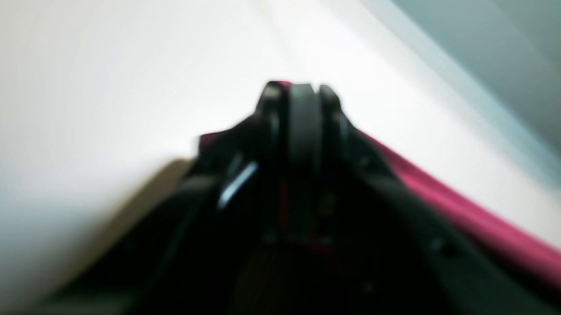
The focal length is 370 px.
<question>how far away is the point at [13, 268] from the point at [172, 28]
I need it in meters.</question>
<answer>Close to 0.217 meters.</answer>
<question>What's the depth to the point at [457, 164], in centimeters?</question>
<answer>It's roughly 48.6 centimeters from the lens.</answer>
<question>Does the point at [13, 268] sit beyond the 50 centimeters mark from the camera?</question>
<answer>No.</answer>
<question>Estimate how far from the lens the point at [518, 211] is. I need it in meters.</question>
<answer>0.525 meters, roughly.</answer>
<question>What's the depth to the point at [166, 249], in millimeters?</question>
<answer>It's 63 millimeters away.</answer>
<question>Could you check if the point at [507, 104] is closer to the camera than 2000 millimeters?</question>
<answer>Yes.</answer>
